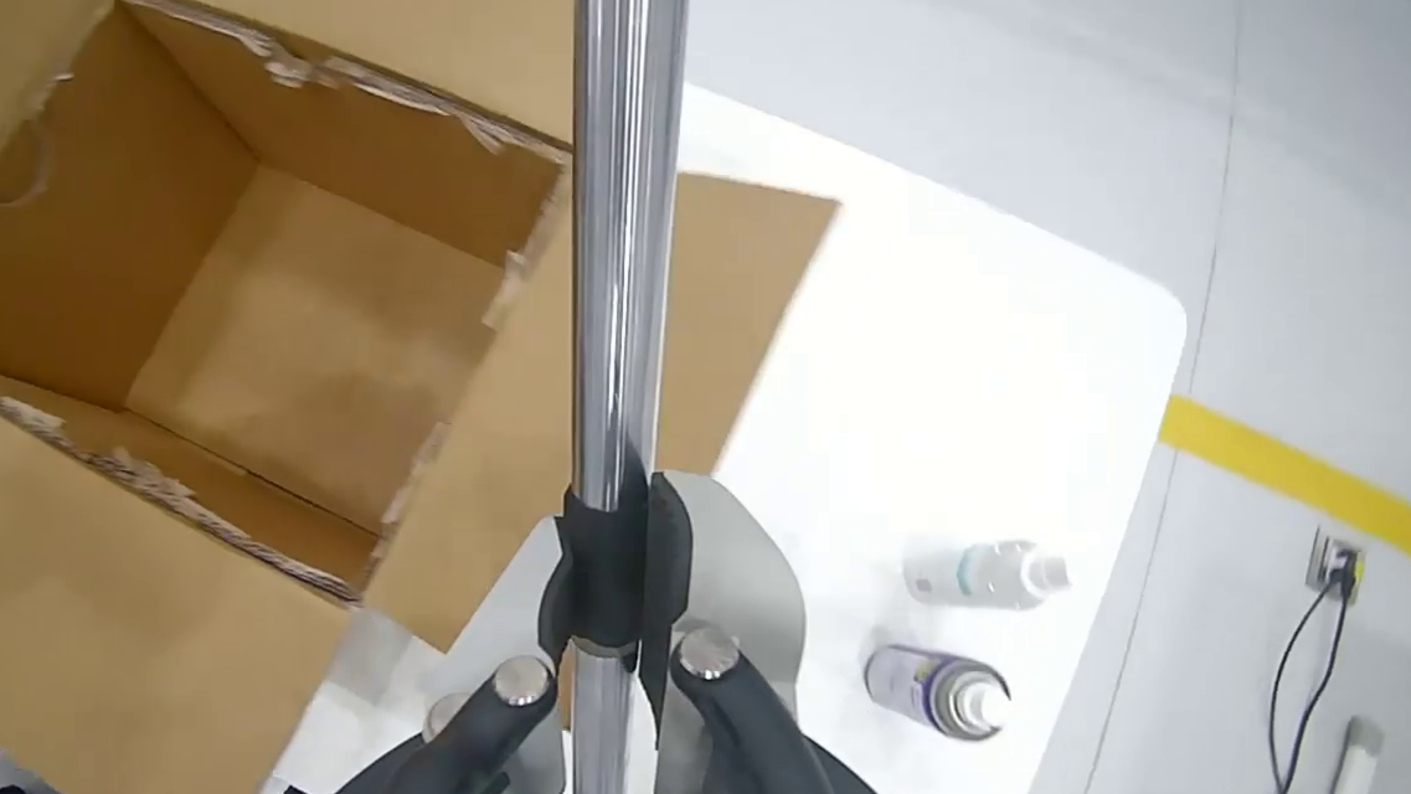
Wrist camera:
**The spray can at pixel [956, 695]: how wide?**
Roughly 40mm.

